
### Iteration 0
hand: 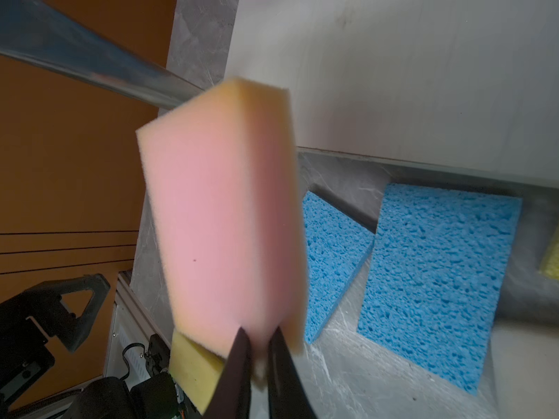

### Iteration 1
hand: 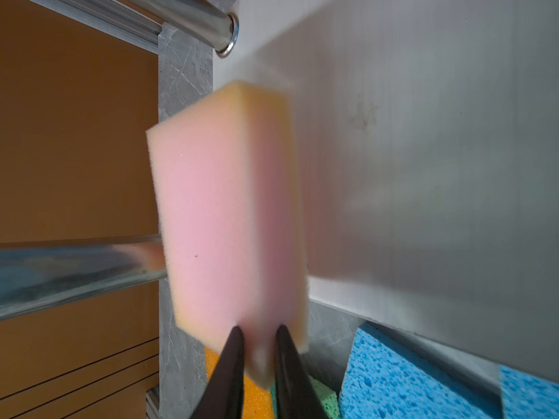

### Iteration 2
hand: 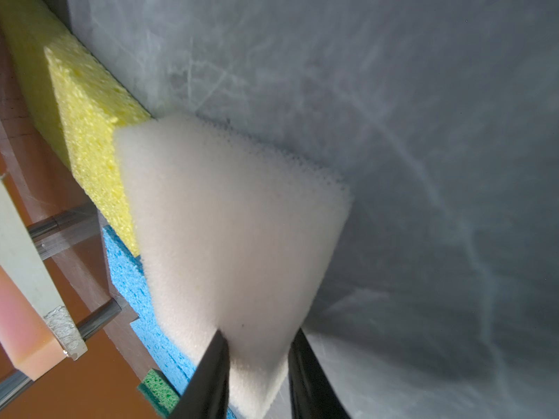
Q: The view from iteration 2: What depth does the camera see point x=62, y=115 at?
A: 4.2 inches
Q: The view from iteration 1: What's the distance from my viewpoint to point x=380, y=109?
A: 4.3 inches
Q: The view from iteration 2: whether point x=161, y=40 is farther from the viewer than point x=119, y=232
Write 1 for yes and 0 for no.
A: 0
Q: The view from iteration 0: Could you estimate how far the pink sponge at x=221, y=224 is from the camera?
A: 3.3 inches
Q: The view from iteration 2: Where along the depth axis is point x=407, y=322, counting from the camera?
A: 2.9 inches
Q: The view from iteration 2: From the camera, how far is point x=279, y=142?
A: 2.8 inches
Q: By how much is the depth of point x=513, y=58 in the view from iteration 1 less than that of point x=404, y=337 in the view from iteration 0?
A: 4.1 inches
